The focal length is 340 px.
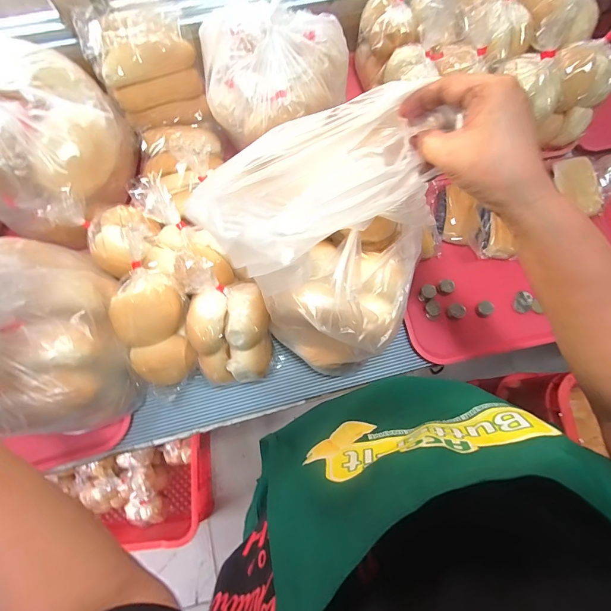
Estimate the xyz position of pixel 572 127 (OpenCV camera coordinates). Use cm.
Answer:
(45.4, -30.3, 57.6)

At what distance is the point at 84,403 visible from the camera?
391 millimetres

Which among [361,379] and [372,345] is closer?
[372,345]

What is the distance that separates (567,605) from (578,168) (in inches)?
26.10

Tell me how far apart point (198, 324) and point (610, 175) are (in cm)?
71.5

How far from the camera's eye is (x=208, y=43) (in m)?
0.49

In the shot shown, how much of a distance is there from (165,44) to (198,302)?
39.9 centimetres

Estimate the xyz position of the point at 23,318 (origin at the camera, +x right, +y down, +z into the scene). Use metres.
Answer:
(-0.305, 0.014, 0.366)

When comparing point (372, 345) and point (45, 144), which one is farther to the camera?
point (45, 144)

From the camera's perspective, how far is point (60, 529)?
0.26m

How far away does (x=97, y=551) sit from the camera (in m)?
0.26

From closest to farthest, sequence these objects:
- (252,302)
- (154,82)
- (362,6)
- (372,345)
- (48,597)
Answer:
(48,597) → (372,345) → (252,302) → (154,82) → (362,6)

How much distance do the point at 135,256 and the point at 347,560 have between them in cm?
40.0

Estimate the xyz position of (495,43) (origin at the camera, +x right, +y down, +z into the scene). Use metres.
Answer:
(0.291, -0.403, 0.520)

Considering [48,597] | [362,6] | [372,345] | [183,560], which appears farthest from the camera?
[183,560]

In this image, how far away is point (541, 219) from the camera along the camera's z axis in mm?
234

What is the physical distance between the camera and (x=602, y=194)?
1.923 ft

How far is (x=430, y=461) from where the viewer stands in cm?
19.2

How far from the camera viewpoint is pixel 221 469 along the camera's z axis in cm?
120.6

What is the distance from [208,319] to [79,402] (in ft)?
0.56

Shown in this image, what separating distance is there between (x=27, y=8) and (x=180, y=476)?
1.27m

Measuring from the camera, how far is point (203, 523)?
3.617 ft

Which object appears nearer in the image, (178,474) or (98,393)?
(98,393)
